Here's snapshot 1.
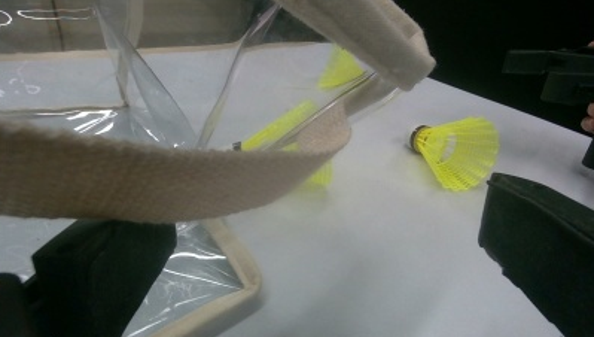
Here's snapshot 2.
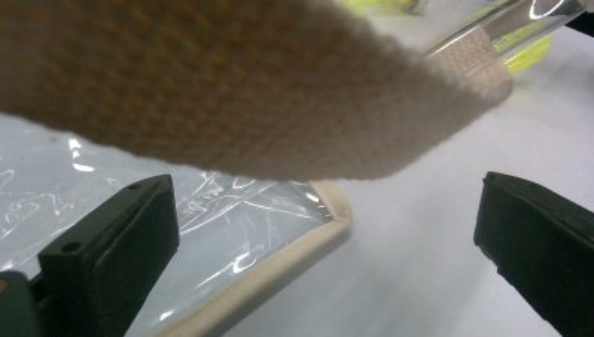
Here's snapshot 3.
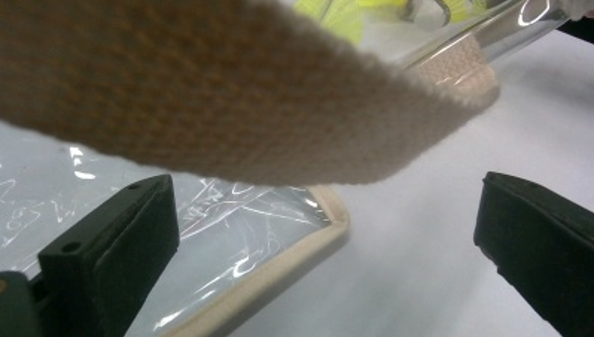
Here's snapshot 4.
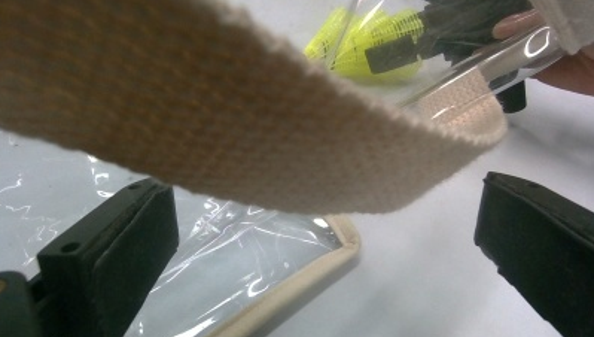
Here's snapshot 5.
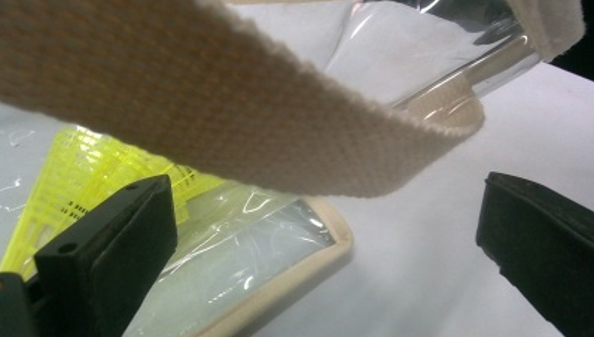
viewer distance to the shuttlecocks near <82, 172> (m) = 0.126
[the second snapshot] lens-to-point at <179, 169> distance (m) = 0.171
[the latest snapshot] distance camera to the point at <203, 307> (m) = 0.140
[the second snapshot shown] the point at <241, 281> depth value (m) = 0.129
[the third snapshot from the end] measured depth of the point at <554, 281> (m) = 0.067
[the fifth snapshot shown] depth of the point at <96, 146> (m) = 0.133
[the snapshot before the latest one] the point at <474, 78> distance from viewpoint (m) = 0.114
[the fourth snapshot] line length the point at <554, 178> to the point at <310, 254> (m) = 0.219
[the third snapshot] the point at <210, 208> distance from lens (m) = 0.162
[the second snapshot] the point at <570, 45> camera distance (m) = 0.418
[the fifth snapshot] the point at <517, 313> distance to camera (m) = 0.169
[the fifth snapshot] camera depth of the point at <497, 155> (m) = 0.280
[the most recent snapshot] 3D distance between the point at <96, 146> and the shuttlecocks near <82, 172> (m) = 0.013
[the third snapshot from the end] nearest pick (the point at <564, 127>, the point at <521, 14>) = point at <521, 14>
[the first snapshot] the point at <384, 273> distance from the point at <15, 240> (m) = 0.200
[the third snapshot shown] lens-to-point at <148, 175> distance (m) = 0.172
